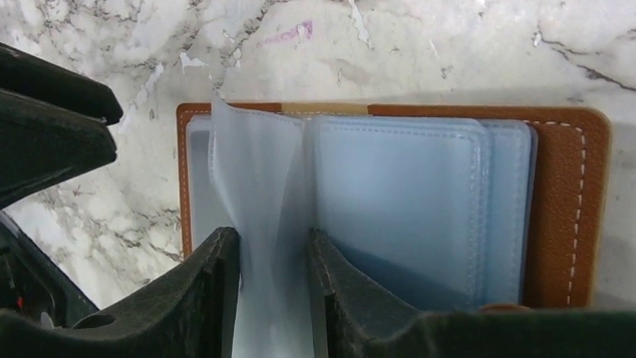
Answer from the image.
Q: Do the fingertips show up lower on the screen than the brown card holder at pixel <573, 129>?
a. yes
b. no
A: a
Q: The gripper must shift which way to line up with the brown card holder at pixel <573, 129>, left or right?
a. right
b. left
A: a
